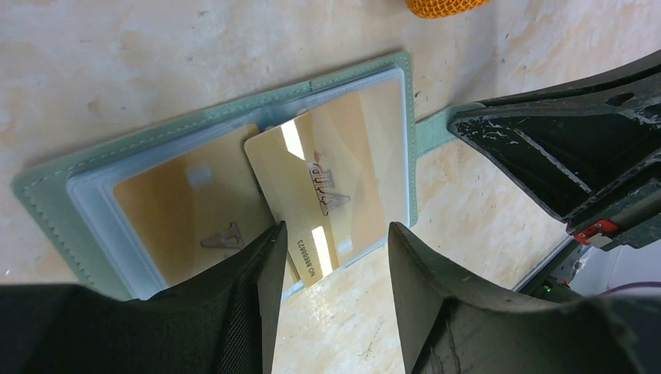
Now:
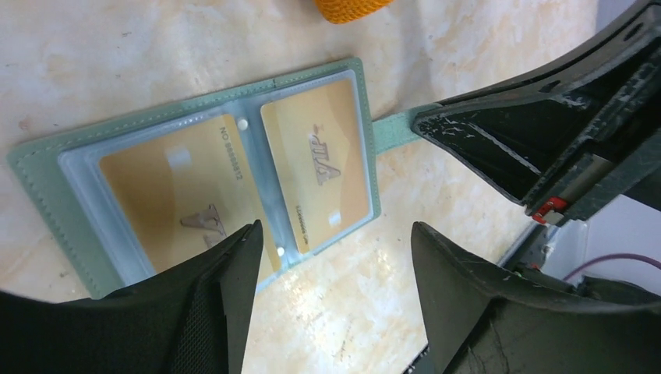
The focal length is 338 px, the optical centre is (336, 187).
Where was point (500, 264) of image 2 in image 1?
[528, 276]
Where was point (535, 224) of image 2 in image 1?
[570, 239]
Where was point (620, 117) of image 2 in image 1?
out of view
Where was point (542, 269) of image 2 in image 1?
[571, 285]
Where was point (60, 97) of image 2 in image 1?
[130, 78]
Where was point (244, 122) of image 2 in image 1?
moved
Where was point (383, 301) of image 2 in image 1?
hidden
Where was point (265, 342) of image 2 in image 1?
[298, 339]
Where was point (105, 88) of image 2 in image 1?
[176, 71]
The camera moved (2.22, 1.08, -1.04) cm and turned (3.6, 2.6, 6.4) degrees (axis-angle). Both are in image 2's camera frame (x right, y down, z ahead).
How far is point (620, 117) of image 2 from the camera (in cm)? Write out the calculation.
In image 1: out of view, so can't triangulate
Depth ≈ 13.9 cm
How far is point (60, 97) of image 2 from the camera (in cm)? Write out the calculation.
In image 1: (130, 78)
Lens distortion: small
Corrected for the turn = (130, 78) rotated by (-3.6, -2.6, -6.4) degrees = (102, 123)
Shift in x = 102 − 60 = 42 px
Pixels from centre = 102 − 336 = -234 px
Depth = (focal length × move right − pixels from centre × move ahead) ÷ shift = (338 × 2.22 − (-234) × (-1.04)) ÷ 42 = (750.36 − 243.36) ÷ 42 = 507 ÷ 42 = 12.1 cm
